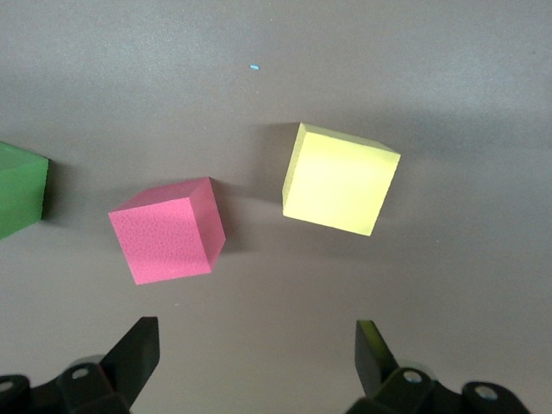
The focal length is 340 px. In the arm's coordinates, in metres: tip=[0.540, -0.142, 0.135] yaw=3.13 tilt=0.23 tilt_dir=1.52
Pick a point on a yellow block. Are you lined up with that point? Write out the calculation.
Yellow block: at (340, 172)
Where the gripper would land: (268, 231)
Error right in the image ~ 0.051 m
Error up in the image ~ 0.065 m
Image right, in the arm's axes = (cos(yaw), sin(yaw)) = (cos(3.13), sin(3.13)) = (-1.000, 0.012)
Image up, in the arm's axes = (-sin(yaw), cos(yaw)) = (-0.012, -1.000)
Move = error right * image right + error up * image up = 0.051 * (-1.000, 0.012) + 0.065 * (-0.012, -1.000) = (-0.052, -0.064) m
New position = tip + move = (0.540, -0.142) + (-0.052, -0.064) = (0.488, -0.206) m
Length of the move = sqrt((-0.052)**2 + (-0.064)**2) = 0.082 m
Lined up (within 0.02 m)? 0.082 >= 0.02, so no
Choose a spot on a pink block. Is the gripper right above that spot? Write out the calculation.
Pink block: at (169, 232)
Where the gripper would land: (268, 231)
Error right in the image ~ -0.067 m
Error up in the image ~ 0.022 m
Image right, in the arm's axes = (cos(yaw), sin(yaw)) = (cos(3.13), sin(3.13)) = (-1.000, 0.012)
Image up, in the arm's axes = (-sin(yaw), cos(yaw)) = (-0.012, -1.000)
Move = error right * image right + error up * image up = -0.067 * (-1.000, 0.012) + 0.022 * (-0.012, -1.000) = (0.067, -0.023) m
New position = tip + move = (0.540, -0.142) + (0.067, -0.023) = (0.607, -0.165) m
Length of the move = sqrt(0.067**2 + (-0.023)**2) = 0.071 m
Lined up (within 0.02 m)? 0.071 >= 0.02, so no
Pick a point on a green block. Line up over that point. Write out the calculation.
Green block: at (23, 170)
Where the gripper would land: (268, 231)
Error right in the image ~ -0.187 m
Error up in the image ~ 0.063 m
Image right, in the arm's axes = (cos(yaw), sin(yaw)) = (cos(3.13), sin(3.13)) = (-1.000, 0.012)
Image up, in the arm's axes = (-sin(yaw), cos(yaw)) = (-0.012, -1.000)
Move = error right * image right + error up * image up = -0.187 * (-1.000, 0.012) + 0.063 * (-0.012, -1.000) = (0.186, -0.065) m
New position = tip + move = (0.540, -0.142) + (0.186, -0.065) = (0.726, -0.207) m
Length of the move = sqrt(0.186**2 + (-0.065)**2) = 0.197 m
Lined up before moving (within 0.02 m)? 0.197 >= 0.02, so no
